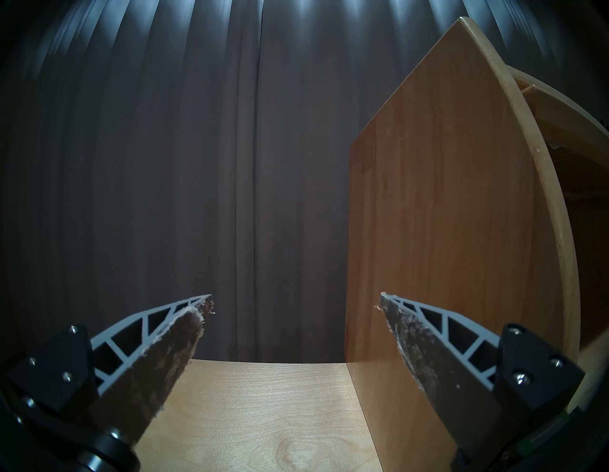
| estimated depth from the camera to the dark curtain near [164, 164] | 90.0 centimetres |
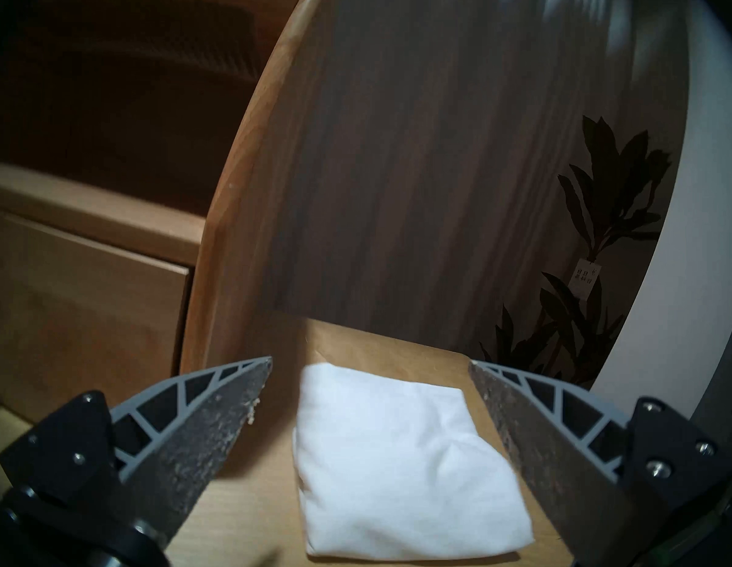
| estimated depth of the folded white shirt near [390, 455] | 21.4 centimetres |
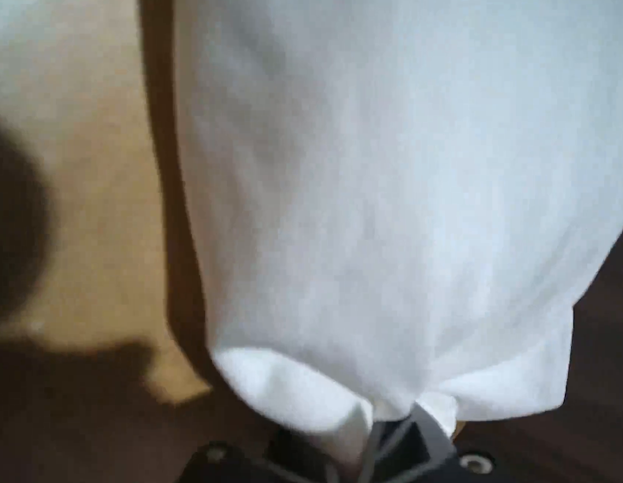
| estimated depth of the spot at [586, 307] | 71.1 centimetres |
